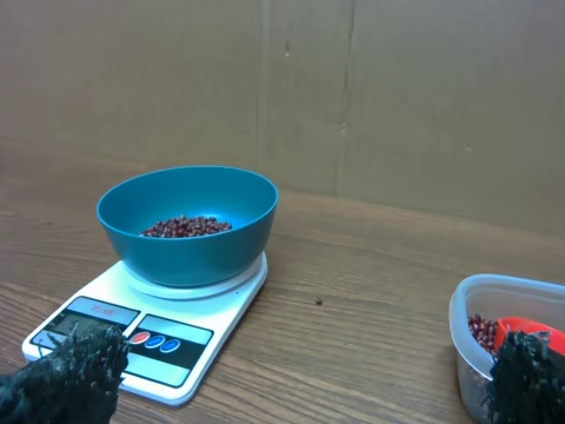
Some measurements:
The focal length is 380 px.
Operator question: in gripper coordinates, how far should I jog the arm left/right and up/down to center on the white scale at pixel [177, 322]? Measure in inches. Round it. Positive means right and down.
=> [-5, 6]
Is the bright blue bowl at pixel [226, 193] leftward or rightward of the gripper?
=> left
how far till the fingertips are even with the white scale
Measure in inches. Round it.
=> 7
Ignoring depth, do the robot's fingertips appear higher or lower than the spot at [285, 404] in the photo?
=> higher
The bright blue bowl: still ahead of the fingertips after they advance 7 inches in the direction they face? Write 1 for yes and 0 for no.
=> 1
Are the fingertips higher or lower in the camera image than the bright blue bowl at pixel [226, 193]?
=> lower
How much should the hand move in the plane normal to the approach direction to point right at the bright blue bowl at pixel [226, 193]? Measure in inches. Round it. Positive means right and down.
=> [-4, 4]
